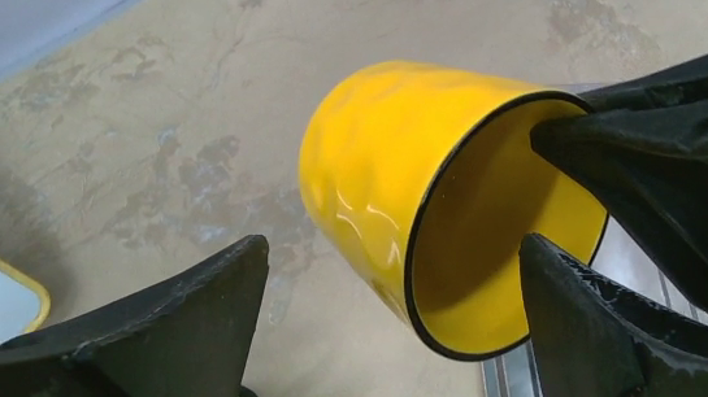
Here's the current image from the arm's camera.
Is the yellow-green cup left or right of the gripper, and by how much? 9 mm to the right.
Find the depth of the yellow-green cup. 129 mm.
